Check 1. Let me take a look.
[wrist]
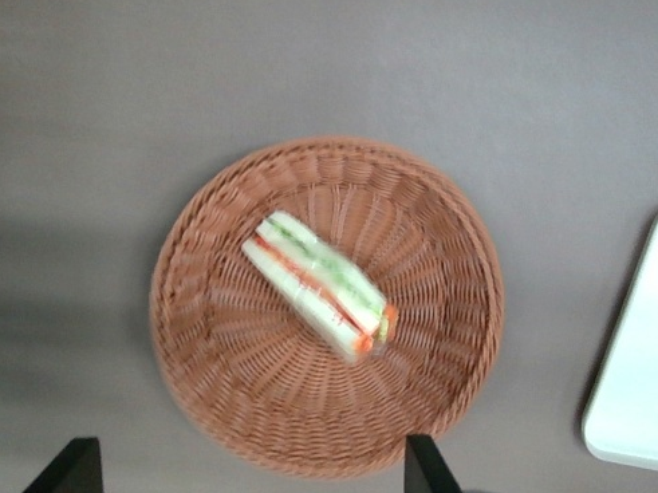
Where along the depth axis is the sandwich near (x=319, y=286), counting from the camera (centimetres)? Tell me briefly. The sandwich near (x=319, y=286) sits about 40.0 cm away.
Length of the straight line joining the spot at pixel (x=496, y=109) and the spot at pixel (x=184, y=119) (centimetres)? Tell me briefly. It's about 27.4 cm.
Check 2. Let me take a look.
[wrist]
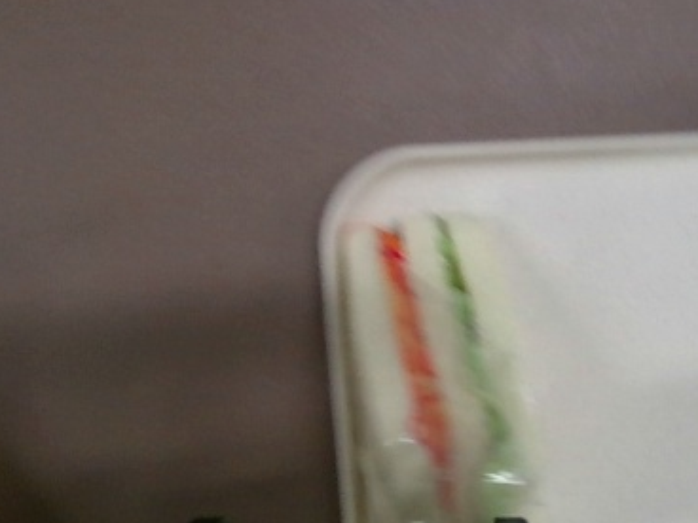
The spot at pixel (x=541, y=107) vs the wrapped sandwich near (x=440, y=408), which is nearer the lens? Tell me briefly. The wrapped sandwich near (x=440, y=408) sits closer.
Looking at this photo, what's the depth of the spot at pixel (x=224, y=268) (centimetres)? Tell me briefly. Its depth is about 27.3 cm.
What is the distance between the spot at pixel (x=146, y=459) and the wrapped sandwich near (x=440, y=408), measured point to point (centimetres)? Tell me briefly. Best guess: 14.1 cm.
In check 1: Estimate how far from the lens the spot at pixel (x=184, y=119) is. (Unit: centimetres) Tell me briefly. Depth: 44.7 cm.
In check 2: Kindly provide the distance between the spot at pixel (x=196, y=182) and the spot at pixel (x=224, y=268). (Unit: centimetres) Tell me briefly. Close to 3.1 cm.
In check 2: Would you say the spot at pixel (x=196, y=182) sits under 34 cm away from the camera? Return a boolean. True
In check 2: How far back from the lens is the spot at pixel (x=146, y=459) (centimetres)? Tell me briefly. It's about 28.2 cm away.
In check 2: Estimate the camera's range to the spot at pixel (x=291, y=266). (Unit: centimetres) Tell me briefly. Roughly 27.2 cm from the viewpoint.
